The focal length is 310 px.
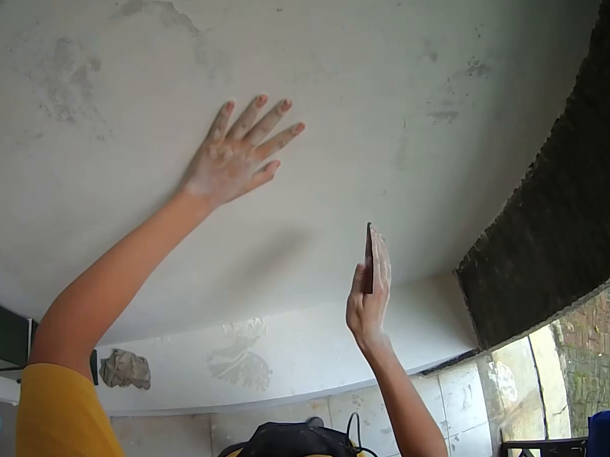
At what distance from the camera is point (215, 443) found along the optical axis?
1182 mm

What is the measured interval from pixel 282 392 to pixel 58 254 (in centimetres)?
74.2

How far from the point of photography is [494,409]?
1.260 m

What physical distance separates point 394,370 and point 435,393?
48.10 inches

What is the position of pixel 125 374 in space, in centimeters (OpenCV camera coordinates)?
(-60.3, 49.0, 83.4)

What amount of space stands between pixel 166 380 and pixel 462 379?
1.440 m

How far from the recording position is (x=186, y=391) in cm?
85.3

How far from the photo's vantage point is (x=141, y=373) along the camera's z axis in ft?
2.807

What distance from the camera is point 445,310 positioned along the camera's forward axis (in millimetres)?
1100

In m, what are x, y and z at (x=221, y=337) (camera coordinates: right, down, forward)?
(-0.272, 0.358, 0.949)

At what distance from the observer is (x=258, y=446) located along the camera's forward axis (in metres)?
0.388

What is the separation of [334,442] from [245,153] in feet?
1.467

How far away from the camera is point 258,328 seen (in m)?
0.990

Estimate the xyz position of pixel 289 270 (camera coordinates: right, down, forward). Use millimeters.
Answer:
(-40, 109, 796)

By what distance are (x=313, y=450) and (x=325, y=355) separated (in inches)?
21.62

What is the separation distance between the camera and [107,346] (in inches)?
35.82

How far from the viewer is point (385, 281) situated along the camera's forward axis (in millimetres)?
446
